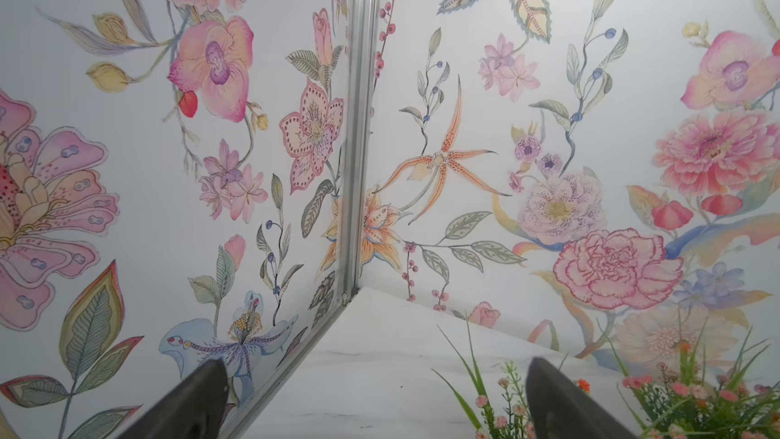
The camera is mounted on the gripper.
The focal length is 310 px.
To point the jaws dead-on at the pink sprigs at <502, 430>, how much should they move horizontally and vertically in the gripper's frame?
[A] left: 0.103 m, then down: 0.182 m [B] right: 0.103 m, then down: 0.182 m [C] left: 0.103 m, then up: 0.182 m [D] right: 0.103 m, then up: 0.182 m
B
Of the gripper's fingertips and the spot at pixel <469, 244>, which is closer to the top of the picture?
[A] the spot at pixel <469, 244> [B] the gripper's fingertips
A
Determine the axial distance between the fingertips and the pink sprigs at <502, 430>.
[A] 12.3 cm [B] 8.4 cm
B
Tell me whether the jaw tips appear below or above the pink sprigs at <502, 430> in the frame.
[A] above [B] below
A
